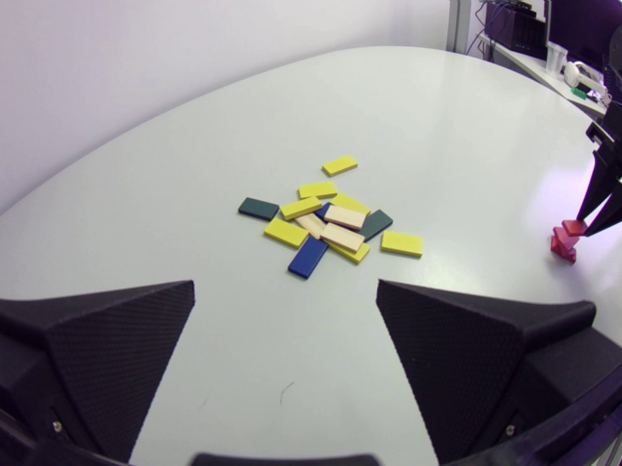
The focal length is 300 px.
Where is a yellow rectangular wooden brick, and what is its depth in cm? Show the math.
Pixel: (280, 230)
Opposite edges: (268, 225), (304, 240)
Apparent size = sqrt((304 - 268)**2 + (240 - 225)**2) = 39 px
True size ~ 4.1 cm
Distance from the camera = focal length * true size / apparent size = 300 * 4.1 / 39 = 31.5 cm
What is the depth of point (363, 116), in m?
0.458
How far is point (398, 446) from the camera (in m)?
0.149
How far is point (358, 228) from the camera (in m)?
0.286
